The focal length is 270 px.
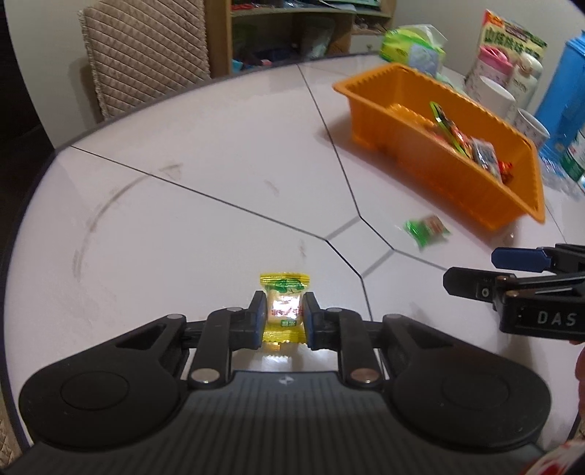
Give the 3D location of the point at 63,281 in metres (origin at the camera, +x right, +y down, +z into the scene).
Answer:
(-0.209, 0.047, 0.191)

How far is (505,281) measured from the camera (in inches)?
4.39

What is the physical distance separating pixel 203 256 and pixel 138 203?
99 millimetres

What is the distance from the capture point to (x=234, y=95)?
37.5 centimetres

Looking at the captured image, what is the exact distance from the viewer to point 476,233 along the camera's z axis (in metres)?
0.249

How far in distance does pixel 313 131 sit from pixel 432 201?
0.166 meters

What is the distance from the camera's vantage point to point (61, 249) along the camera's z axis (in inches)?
8.24

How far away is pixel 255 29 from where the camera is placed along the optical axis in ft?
3.457

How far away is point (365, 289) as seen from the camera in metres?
0.209

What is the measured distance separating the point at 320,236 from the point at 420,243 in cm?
9.8

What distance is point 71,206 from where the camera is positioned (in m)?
0.240

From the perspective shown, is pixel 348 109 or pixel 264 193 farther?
pixel 348 109

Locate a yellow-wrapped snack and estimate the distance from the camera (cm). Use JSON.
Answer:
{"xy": [285, 306], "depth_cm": 15.3}

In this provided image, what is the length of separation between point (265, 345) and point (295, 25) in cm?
147.2

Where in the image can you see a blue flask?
(563, 95)

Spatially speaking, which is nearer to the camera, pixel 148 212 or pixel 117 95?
pixel 148 212

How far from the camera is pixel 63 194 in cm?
25.0

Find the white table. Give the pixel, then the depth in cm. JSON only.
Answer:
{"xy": [182, 204], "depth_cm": 24.8}

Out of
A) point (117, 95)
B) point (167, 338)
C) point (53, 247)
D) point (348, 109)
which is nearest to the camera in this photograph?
point (167, 338)

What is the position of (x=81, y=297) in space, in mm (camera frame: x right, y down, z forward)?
(-179, 58, 185)
